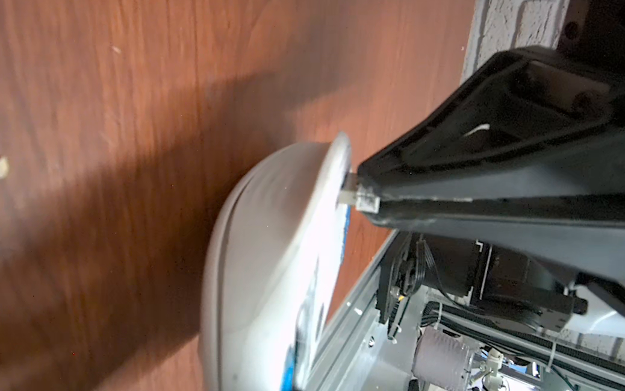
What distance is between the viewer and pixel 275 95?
141 mm

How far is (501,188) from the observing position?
0.424 feet

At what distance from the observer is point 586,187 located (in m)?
0.131

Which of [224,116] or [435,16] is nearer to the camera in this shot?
[224,116]

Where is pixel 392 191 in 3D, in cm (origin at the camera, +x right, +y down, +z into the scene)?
(2.3, -0.1, 13.0)

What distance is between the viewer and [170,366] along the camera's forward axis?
0.121m

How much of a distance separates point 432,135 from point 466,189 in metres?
0.026

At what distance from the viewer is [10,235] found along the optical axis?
66mm

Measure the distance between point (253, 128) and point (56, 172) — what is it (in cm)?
7.0

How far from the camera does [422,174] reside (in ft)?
0.431

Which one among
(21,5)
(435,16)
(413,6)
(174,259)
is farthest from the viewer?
(435,16)

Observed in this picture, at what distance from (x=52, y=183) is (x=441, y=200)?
0.108 metres

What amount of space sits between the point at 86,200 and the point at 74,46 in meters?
0.029

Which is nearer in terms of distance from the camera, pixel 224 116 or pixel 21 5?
pixel 21 5

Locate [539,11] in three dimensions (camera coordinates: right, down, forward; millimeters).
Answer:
(312, -243, 607)

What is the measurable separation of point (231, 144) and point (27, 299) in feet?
0.222

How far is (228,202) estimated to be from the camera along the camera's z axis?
11.1 cm

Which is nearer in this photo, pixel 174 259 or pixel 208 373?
pixel 208 373

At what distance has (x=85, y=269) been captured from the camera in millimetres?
83

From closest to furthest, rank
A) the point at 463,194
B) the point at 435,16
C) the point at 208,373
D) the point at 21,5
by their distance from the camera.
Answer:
the point at 21,5, the point at 208,373, the point at 463,194, the point at 435,16

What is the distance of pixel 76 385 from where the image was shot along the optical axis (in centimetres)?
8.8

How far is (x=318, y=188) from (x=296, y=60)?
5.8 centimetres

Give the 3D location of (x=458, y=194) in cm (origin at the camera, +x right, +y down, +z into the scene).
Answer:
(4.3, -0.1, 13.1)
